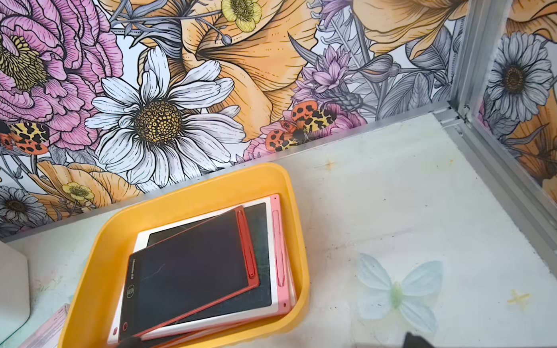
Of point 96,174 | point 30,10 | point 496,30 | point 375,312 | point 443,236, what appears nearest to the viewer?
point 375,312

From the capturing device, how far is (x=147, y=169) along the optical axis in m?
0.60

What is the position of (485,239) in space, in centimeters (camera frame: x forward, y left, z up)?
(34.7, -26.7, -8.0)

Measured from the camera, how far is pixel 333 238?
15.83 inches

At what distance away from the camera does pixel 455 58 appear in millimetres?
498

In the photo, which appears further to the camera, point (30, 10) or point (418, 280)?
point (30, 10)

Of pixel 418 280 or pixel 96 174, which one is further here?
pixel 96 174

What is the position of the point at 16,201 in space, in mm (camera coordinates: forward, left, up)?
(628, 631, -63)

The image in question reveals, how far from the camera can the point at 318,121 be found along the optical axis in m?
0.56

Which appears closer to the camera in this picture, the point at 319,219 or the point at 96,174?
the point at 319,219

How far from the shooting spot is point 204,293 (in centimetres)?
38.2

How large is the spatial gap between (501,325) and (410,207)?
163 mm

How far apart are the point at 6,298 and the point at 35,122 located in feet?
0.99

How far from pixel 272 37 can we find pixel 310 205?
26.3cm

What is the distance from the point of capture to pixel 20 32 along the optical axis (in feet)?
1.34

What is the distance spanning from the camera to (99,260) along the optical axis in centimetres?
43.7

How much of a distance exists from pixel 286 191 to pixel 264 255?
0.11 meters

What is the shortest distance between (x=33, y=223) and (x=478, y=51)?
40.79 inches

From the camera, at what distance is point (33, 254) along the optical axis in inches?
23.23

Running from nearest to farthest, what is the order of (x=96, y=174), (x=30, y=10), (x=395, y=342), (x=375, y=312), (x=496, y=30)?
(x=395, y=342) < (x=375, y=312) < (x=30, y=10) < (x=496, y=30) < (x=96, y=174)

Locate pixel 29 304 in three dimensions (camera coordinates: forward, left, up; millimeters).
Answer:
(489, 481, -235)

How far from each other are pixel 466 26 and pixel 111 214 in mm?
767

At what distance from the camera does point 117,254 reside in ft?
1.55
